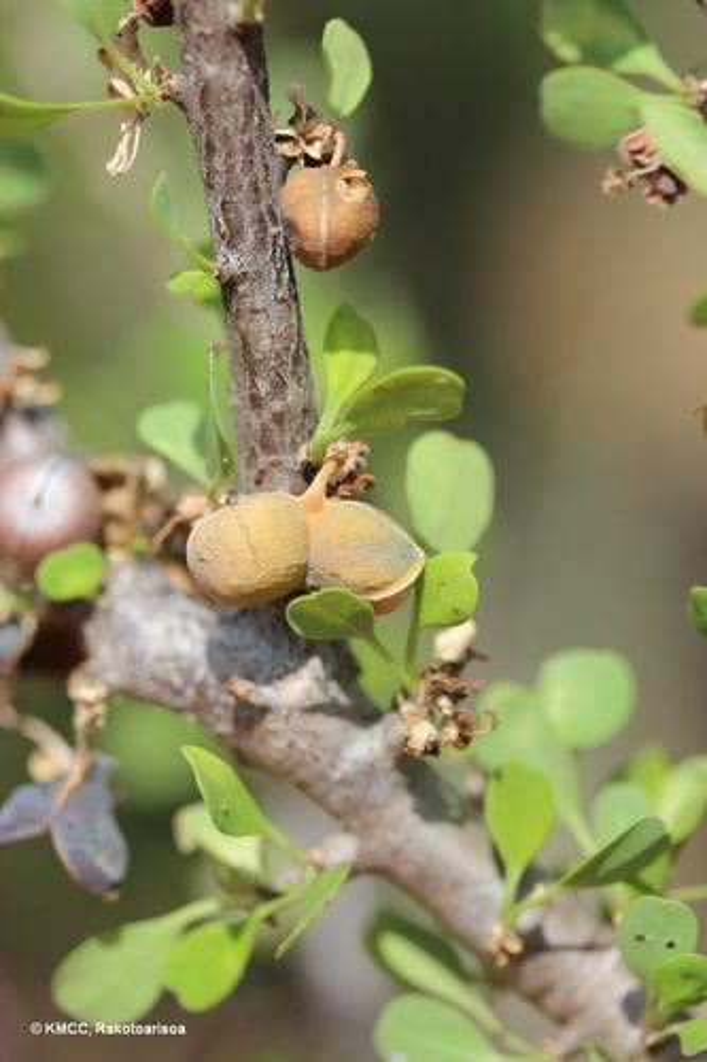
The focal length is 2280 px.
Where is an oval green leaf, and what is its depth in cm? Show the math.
Pixel: (122, 967)
Opposite edges: (62, 1009), (215, 901)
Apparent size = √((215 − 62)² + (1009 − 901)²) = 187 px
True size ≈ 1.6 cm
Distance = focal length × true size / apparent size = 2280 × 1.6 / 187 = 19.5 cm
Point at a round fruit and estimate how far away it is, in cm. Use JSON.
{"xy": [249, 551], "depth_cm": 16.6}
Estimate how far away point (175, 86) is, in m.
0.16
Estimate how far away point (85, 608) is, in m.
0.20
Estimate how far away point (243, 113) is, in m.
0.16
